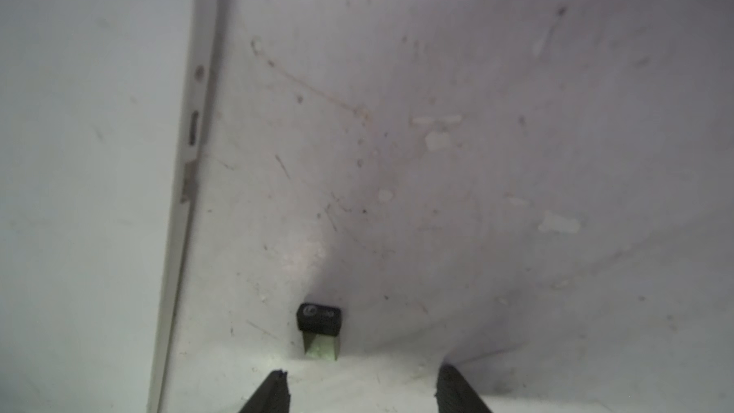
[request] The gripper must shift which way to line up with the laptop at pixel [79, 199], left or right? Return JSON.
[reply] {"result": "left"}
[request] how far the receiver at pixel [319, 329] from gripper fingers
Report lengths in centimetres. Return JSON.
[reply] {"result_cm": 2.4}
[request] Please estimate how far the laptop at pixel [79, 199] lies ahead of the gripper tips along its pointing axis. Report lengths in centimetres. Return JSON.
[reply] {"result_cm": 0.9}
